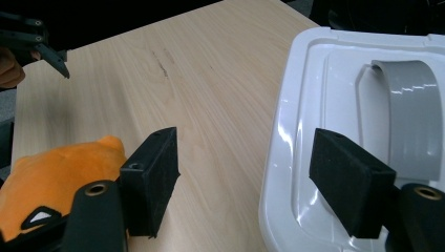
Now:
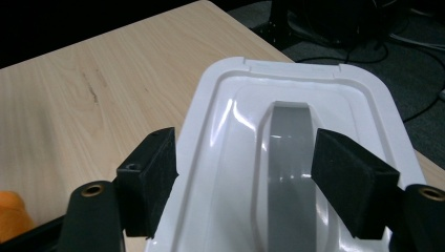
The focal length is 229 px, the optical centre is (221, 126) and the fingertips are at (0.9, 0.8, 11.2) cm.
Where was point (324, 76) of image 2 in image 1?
[414, 44]
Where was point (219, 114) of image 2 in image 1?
[312, 74]
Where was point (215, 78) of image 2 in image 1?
[306, 44]
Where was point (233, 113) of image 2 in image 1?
[325, 74]
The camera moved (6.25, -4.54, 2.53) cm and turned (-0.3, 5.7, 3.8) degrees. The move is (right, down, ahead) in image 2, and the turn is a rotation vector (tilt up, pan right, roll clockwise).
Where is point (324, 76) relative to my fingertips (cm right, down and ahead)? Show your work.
Match in image 1: (414, 44)
Lens distortion: small
Corrected for the turn = (414, 44) rotated by (0.3, -5.7, -3.8) degrees = (373, 38)
Parallax in x = 373 - 324 = 49 px
Pixels from centre = 373 - 221 = 152 px
Depth = (focal length · move right - pixels from centre · move ahead) / parallax = (229 · 6.25 - 152 · 2.53) / 49 = (1431.25 - 384.56) / 49 = 1046.69 / 49 = 21.4 cm
Right of the camera = (x - centre x) · depth / focal length = (324 - 221) · 21.4 / 229 = 9.6 cm
Down from the camera = (y - centre y) · depth / focal length = (76 - 126) · 21.4 / 229 = -4.7 cm
From the fingertips = (right, down, depth) - fingertips = (9.6, -4.7, 21.4) - (0.9, 0.8, 11.2) = (8.7, -5.5, 10.2) cm
Is that point where the fingertips would close? no
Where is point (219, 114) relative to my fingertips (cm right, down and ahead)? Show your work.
Match in image 1: (312, 74)
Lens distortion: small
Corrected for the turn = (312, 74) rotated by (0.3, -5.7, -3.8) degrees = (283, 69)
Parallax in x = 283 - 219 = 64 px
Pixels from centre = 283 - 221 = 62 px
Depth = (focal length · move right - pixels from centre · move ahead) / parallax = (229 · 6.25 - 62 · 2.53) / 64 = (1431.25 - 156.86) / 64 = 1274.39 / 64 = 19.9 cm
Right of the camera = (x - centre x) · depth / focal length = (219 - 221) · 19.9 / 229 = -0.2 cm
Down from the camera = (y - centre y) · depth / focal length = (114 - 126) · 19.9 / 229 = -1.0 cm
From the fingertips = (right, down, depth) - fingertips = (-0.2, -1.0, 19.9) - (0.9, 0.8, 11.2) = (-1.1, -1.8, 8.7) cm
Is that point where the fingertips would close? no
